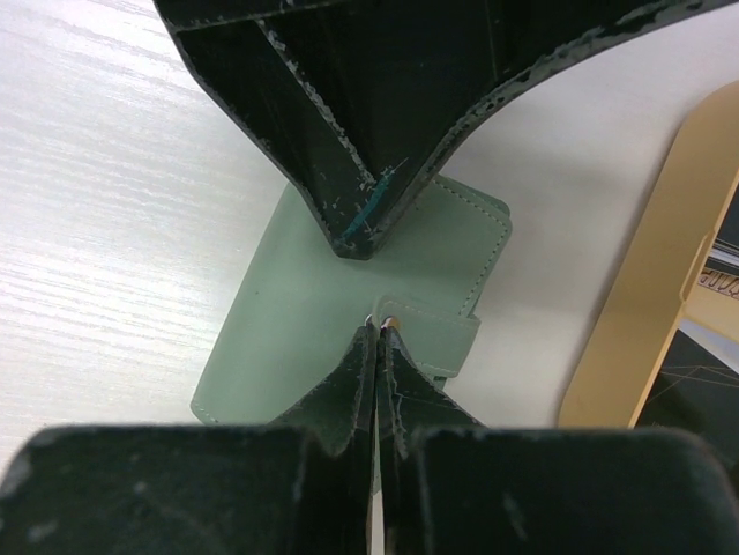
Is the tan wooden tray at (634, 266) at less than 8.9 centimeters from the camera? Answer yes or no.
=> No.
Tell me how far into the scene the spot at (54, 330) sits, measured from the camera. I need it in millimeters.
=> Roughly 162 millimeters.
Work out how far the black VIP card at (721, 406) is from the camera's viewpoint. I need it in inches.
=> Roughly 7.2 inches.
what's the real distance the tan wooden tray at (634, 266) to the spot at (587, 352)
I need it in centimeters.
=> Roughly 3.7 centimeters.
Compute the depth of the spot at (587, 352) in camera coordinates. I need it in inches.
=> Roughly 7.5 inches.
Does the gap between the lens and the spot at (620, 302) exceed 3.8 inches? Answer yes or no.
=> Yes.
